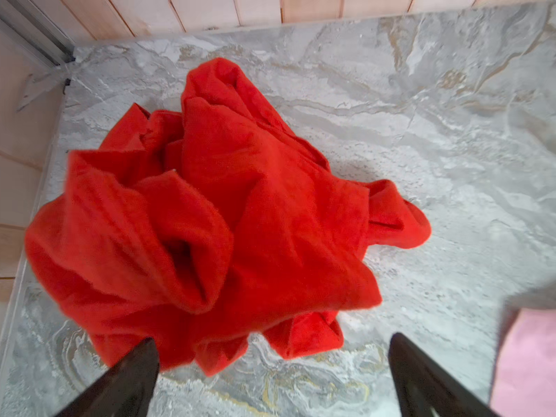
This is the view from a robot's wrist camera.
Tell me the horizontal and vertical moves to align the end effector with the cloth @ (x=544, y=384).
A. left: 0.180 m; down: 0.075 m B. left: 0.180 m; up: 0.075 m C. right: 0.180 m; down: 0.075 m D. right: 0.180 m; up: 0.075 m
C

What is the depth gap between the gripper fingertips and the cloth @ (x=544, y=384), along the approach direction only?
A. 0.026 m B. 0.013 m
A

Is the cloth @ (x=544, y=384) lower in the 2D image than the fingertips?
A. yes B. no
A

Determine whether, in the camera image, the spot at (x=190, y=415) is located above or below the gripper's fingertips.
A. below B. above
A

